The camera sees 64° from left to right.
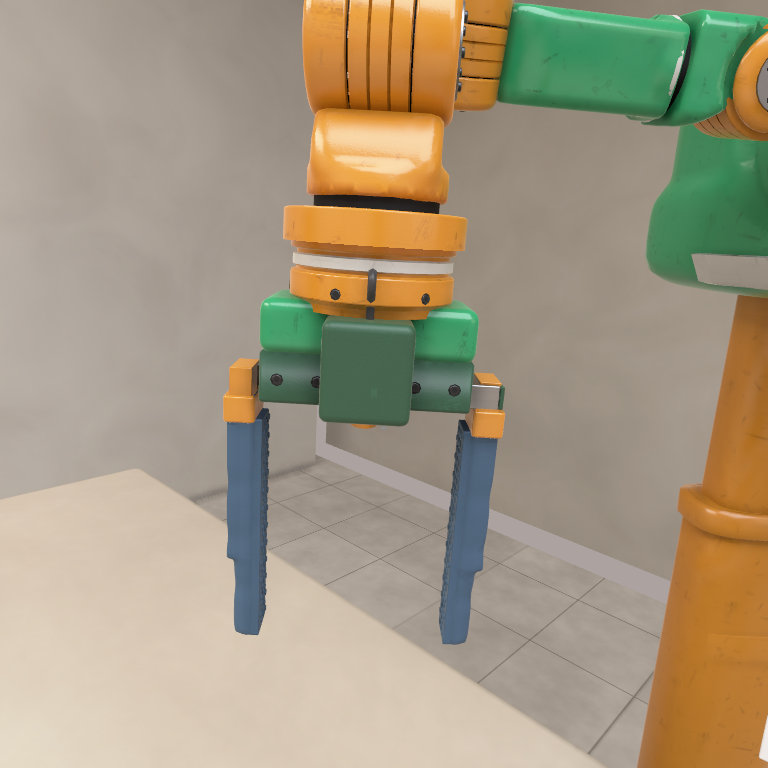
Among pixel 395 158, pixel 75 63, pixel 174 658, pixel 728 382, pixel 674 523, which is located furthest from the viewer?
pixel 674 523

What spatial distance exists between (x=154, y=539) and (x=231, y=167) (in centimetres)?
194.6

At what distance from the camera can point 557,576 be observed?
2.094 meters

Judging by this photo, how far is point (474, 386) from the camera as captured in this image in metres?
0.239

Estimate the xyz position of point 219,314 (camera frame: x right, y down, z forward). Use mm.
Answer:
(-656, -277, 2425)

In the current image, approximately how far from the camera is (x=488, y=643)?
1.719 meters

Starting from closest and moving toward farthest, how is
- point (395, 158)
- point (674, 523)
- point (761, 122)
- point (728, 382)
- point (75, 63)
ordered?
point (395, 158) < point (761, 122) < point (728, 382) < point (75, 63) < point (674, 523)

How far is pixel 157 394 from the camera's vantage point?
230.1 centimetres

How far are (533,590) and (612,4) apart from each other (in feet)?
6.373

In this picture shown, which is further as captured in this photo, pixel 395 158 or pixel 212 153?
pixel 212 153

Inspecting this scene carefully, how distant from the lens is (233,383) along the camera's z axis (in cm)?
24.0

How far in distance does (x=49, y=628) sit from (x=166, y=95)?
203.2cm

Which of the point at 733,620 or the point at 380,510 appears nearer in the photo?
the point at 733,620

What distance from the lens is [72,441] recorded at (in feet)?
6.913

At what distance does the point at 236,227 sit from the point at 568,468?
5.240ft

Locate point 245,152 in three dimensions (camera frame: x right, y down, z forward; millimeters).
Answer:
(-539, -901, 2365)

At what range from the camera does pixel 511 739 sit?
0.448 metres

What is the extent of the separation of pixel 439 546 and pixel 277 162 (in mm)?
1652

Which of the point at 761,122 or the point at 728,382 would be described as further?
the point at 728,382

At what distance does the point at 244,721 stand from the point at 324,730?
0.196 feet

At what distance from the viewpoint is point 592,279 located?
2.161 m

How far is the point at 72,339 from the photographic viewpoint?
2040 mm

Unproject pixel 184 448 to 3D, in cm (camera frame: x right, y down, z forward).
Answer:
(-79.8, 25.8, 243.2)
